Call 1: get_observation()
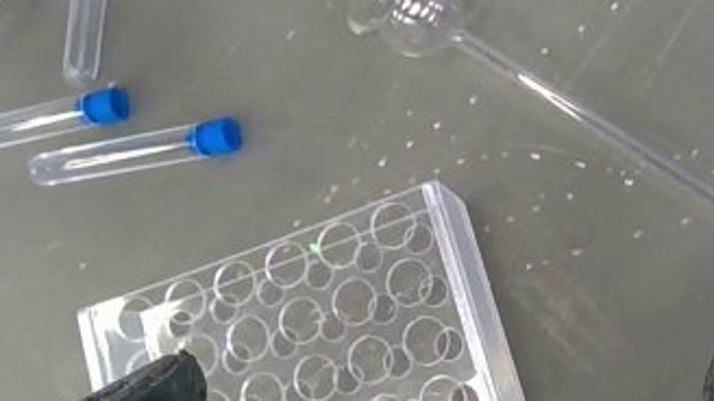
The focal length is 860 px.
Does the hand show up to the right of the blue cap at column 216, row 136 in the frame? yep
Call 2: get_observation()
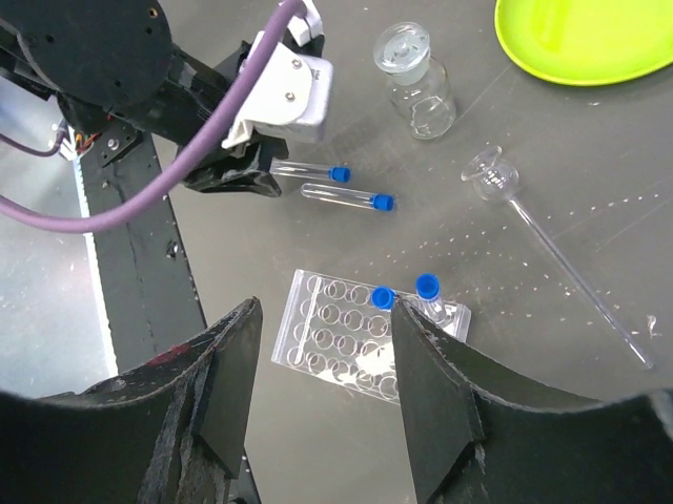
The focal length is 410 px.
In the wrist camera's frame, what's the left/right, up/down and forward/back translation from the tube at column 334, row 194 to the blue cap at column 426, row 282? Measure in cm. 5.2 centimeters to the right, 7.0 centimeters down, 14.1 centimeters back
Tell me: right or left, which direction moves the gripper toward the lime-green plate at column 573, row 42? right
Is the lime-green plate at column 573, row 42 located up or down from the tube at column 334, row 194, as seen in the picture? up
